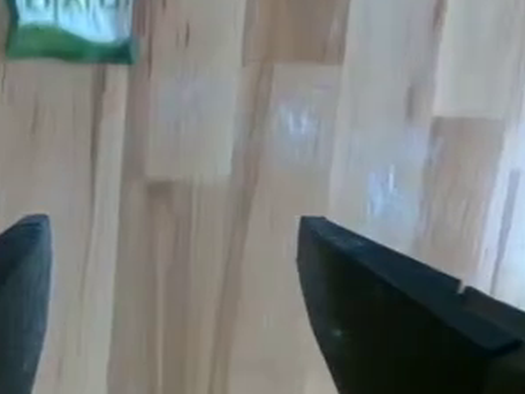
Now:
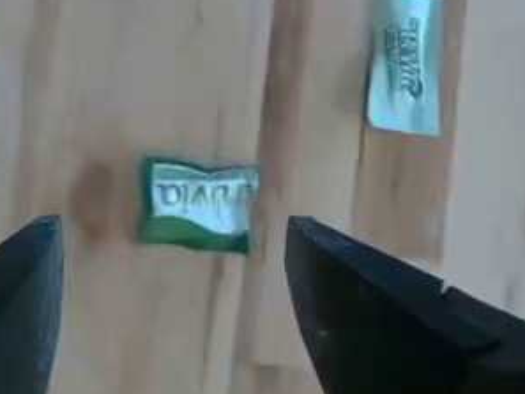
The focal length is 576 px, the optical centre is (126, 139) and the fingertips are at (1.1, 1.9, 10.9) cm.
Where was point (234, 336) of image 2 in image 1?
[121, 154]
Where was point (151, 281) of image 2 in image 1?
[23, 100]
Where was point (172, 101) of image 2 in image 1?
out of view
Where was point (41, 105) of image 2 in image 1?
out of view
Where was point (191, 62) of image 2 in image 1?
out of view
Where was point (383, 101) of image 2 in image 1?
out of view
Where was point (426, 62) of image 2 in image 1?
out of view
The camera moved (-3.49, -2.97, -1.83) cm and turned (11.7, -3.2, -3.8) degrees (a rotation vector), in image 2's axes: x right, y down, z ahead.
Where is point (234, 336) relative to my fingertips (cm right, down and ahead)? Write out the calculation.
In image 1: (121, 154)
Lens distortion: small
Without the rotation = (121, 154) rotated by (-11.7, 3.2, 3.8) degrees = (149, 275)
Shift in x = 149 - 234 = -85 px
Pixels from centre = 149 - 126 = 23 px
Depth = (focal length × move right - pixels from centre × move ahead) / shift = (576 × (-3.49) - 23 × (-1.83)) / (-85) = (-2010.24 - (-42.09)) / (-85) = -1968.15 / (-85) = 23.2 cm
Right of the camera = (x - centre x) × depth / focal length = (234 - 126) × 23.2 / 576 = 4.3 cm
Down from the camera = (y - centre y) × depth / focal length = (336 - 139) × 23.2 / 576 = 7.9 cm
From the fingertips = (right, down, depth) - fingertips = (4.3, 7.9, 23.2) - (1.1, 1.9, 10.9) = (3.2, 6.0, 12.3) cm
Between the fingers? no
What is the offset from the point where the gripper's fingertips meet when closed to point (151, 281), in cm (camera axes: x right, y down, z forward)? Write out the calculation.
In image 1: (23, 100)
Lens distortion: small
Without the rotation = (23, 100) rotated by (-11.7, 3.2, 3.8) degrees = (54, 212)
Shift in x = 54 - 151 = -97 px
Pixels from centre = 54 - 126 = -72 px
Depth = (focal length × move right - pixels from centre × move ahead) / shift = (576 × (-3.49) - (-72) × (-1.83)) / (-97) = (-2010.24 - 131.76) / (-97) = -2142 / (-97) = 22.1 cm
Right of the camera = (x - centre x) × depth / focal length = (151 - 126) × 22.1 / 576 = 1.0 cm
Down from the camera = (y - centre y) × depth / focal length = (281 - 139) × 22.1 / 576 = 5.4 cm
From the fingertips = (right, down, depth) - fingertips = (1.0, 5.4, 22.1) - (1.1, 1.9, 10.9) = (-0.1, 3.5, 11.2) cm
Between the fingers? no
